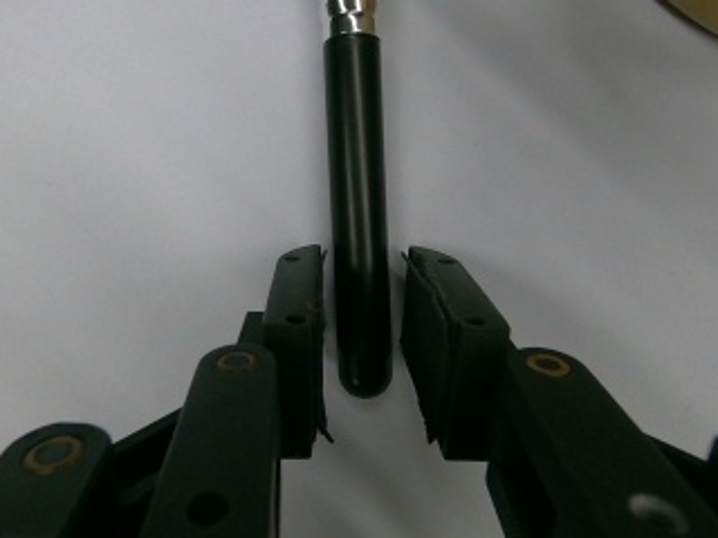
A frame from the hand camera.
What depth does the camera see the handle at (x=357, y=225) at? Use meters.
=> The handle at (x=357, y=225) sits about 0.090 meters away.
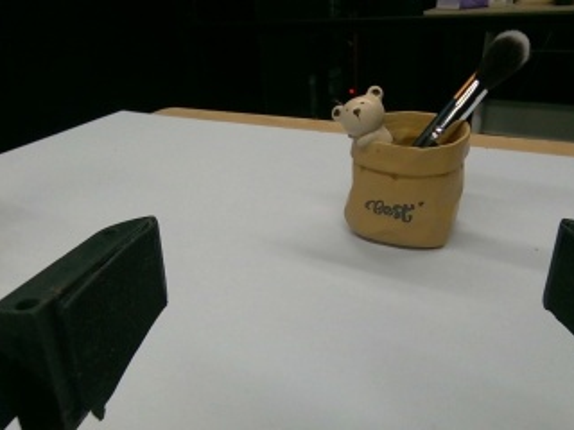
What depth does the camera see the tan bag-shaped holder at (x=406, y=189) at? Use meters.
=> The tan bag-shaped holder at (x=406, y=189) sits about 0.243 meters away.
